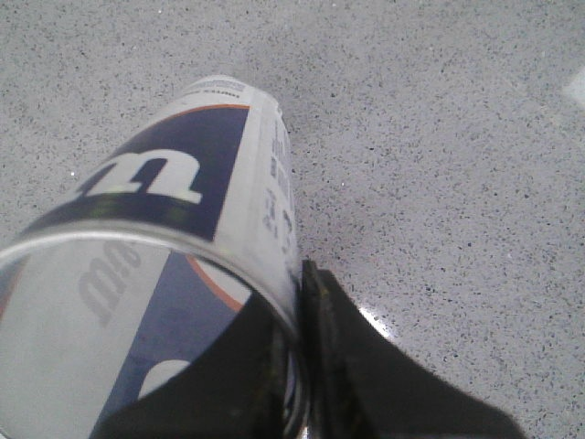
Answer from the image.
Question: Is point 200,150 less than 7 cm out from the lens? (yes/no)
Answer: no

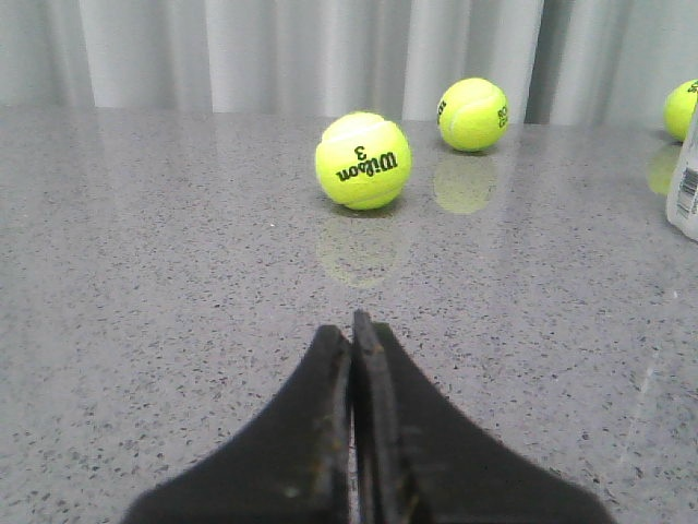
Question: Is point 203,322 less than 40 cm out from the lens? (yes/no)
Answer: yes

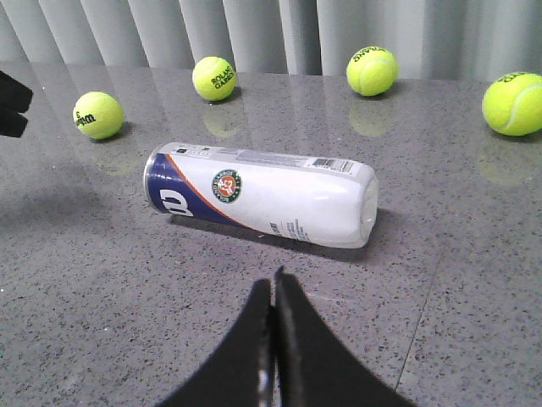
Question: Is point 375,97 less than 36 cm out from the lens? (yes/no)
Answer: no

